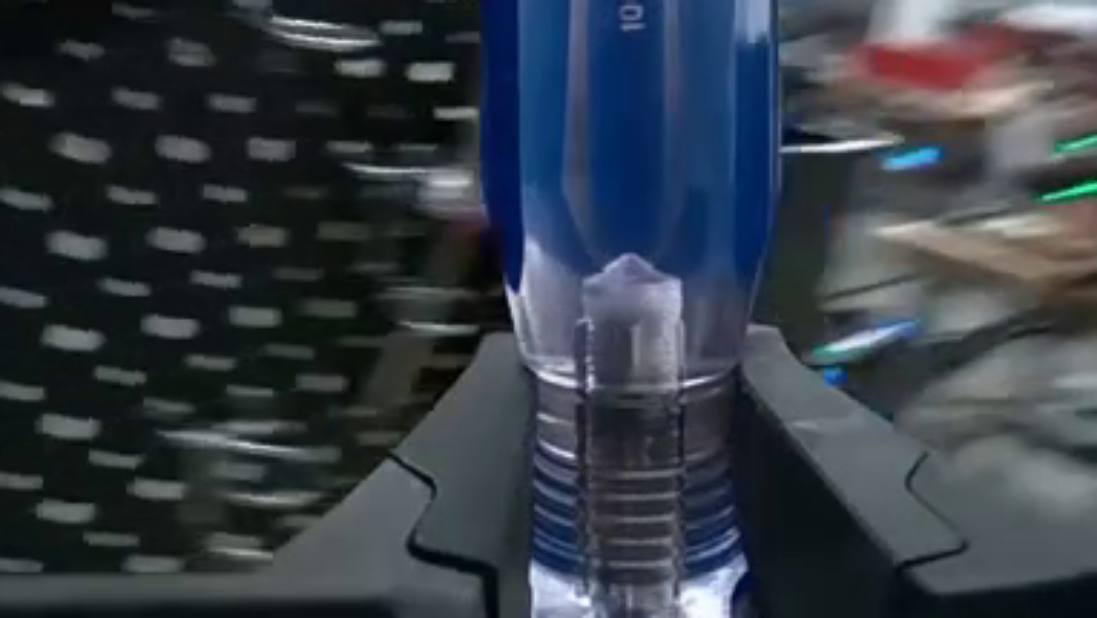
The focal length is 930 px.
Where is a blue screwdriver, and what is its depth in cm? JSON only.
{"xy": [624, 73], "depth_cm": 8.6}
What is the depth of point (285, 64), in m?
0.26
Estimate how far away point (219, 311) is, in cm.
26.3
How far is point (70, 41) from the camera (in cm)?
22.2
